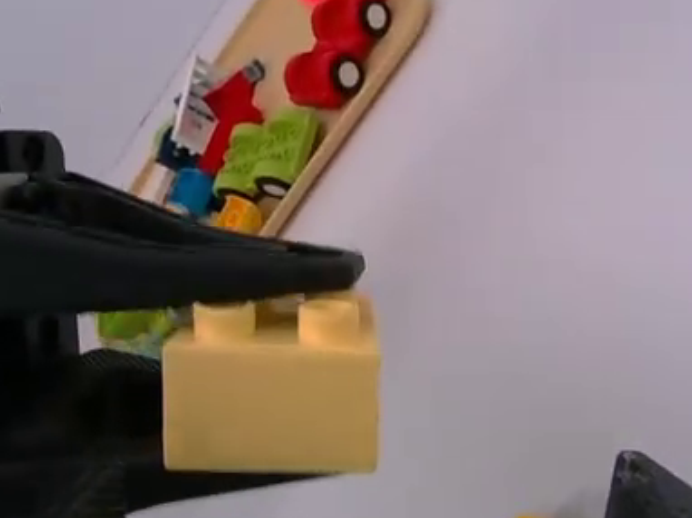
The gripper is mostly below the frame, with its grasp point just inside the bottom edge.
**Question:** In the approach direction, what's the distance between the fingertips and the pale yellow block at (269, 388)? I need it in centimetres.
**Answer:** 1.4 cm

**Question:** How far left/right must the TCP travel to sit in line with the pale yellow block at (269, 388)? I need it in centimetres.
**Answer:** left: 1.4 cm

